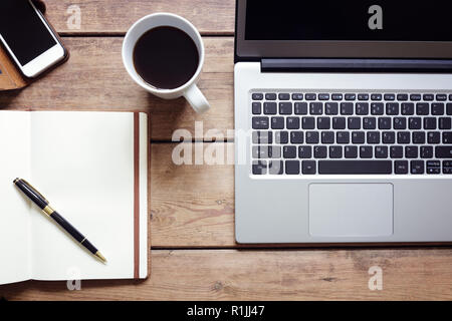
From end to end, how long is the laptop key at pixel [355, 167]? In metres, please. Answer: 0.092 metres or so.
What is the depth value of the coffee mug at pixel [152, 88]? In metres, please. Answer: Estimated at 0.583 metres.
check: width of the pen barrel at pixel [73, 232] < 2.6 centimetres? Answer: Yep
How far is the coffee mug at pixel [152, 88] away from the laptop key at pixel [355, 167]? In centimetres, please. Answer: Close to 26.8 centimetres.
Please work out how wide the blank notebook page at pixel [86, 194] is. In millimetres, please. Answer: I'd estimate 146 millimetres.
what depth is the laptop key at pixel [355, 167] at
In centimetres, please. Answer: The laptop key at pixel [355, 167] sits about 64.3 centimetres away.
